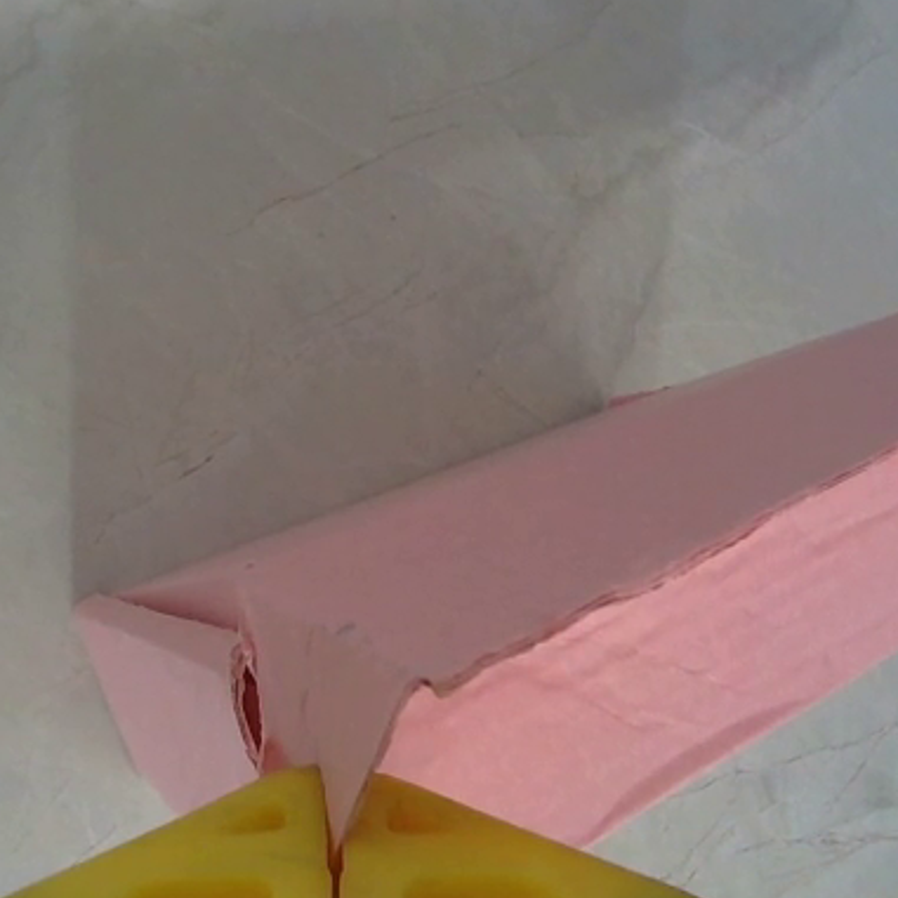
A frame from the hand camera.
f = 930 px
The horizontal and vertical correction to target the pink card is 3.7 cm right and 2.2 cm up.
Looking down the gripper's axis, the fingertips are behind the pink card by 2.5 cm.
